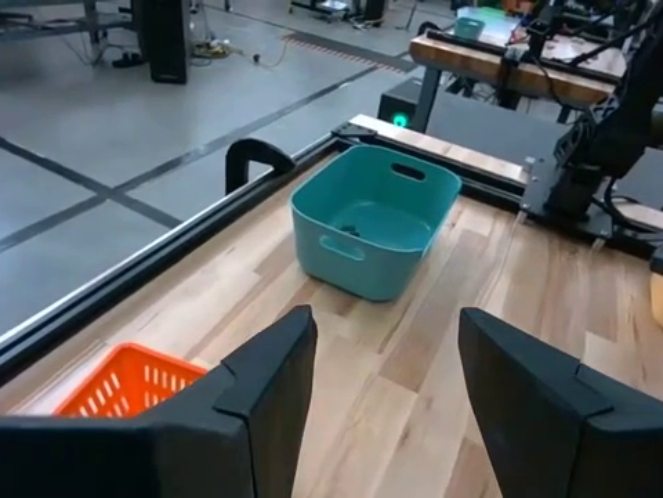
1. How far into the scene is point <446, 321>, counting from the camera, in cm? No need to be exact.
45 cm
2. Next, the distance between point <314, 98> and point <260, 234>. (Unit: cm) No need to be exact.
319 cm
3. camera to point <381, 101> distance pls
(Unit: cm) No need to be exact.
226 cm
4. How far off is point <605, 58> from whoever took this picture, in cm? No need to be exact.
165 cm
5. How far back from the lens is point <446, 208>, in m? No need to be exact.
0.54 m
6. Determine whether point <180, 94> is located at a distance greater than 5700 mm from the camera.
No
